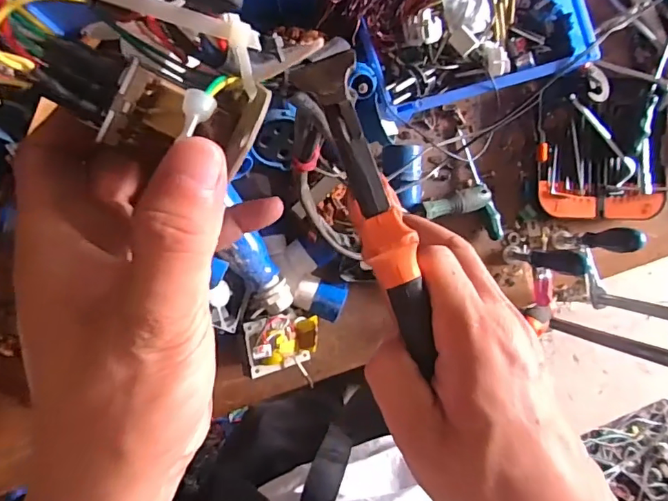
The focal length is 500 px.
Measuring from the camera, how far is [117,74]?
0.499 ft

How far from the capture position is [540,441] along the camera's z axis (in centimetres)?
18.5

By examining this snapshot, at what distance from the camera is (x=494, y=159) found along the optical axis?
2.455ft

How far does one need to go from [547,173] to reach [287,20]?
1.445ft

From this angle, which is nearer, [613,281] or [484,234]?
[484,234]

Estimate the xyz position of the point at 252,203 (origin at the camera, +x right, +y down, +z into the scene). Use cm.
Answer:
(-3.6, -2.1, 22.8)

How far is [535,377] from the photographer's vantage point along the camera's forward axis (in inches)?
7.85

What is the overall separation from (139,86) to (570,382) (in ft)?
5.300

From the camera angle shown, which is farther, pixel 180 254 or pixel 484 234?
pixel 484 234

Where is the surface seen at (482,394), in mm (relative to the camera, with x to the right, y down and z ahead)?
(56, 53, 184)

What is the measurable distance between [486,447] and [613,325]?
1498 millimetres

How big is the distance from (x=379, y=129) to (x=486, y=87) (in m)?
0.158

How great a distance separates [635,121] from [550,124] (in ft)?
0.421

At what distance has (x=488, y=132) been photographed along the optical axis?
0.706 meters

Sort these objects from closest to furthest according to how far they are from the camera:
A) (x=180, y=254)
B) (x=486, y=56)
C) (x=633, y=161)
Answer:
(x=180, y=254)
(x=486, y=56)
(x=633, y=161)

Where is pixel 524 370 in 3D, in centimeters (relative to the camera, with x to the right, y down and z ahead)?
(7.6, 4.7, 19.3)

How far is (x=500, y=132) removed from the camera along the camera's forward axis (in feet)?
2.436

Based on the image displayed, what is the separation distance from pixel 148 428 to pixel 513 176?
70.3cm

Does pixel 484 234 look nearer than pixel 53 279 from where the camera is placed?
No

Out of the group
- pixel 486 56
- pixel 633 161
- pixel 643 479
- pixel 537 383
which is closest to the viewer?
pixel 537 383

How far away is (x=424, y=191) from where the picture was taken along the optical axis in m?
0.743

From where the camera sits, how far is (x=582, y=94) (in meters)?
0.708

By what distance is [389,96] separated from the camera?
2.122 ft
